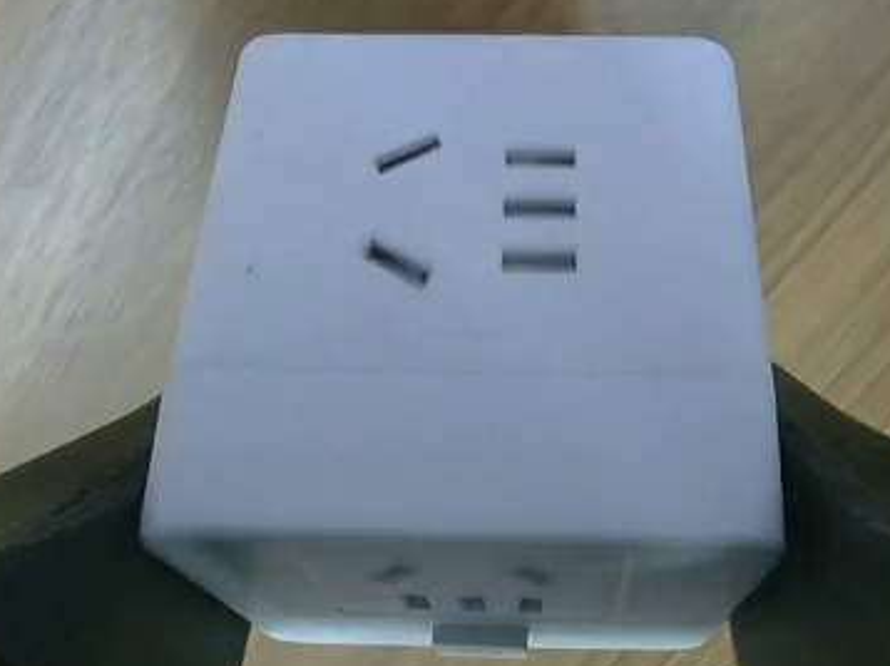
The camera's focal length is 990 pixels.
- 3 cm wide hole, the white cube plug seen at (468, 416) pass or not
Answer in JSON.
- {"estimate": false}
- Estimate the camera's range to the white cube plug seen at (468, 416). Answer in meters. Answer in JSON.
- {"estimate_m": 0.093}
